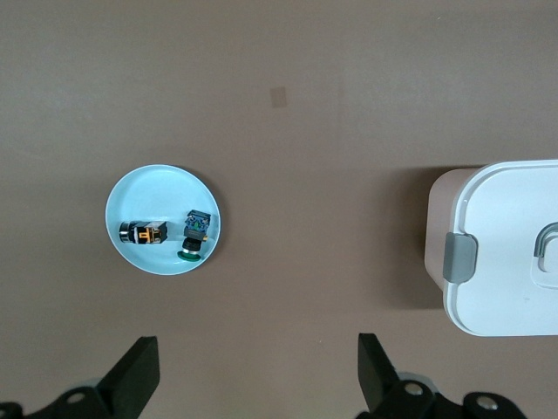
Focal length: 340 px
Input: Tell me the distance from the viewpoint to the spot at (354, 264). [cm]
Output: about 58.7 centimeters
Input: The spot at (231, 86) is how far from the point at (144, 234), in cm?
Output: about 26.7 centimeters
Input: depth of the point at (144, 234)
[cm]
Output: about 53.1 centimeters
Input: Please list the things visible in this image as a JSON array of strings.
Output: ["light blue plate", "small black object with orange and white parts", "small dark object with a green end", "white lidded container with grey fittings", "black gripper fingers", "beige-grey surface"]
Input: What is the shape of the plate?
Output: Round.
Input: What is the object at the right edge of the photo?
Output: It is a white lidded container with grey fittings.
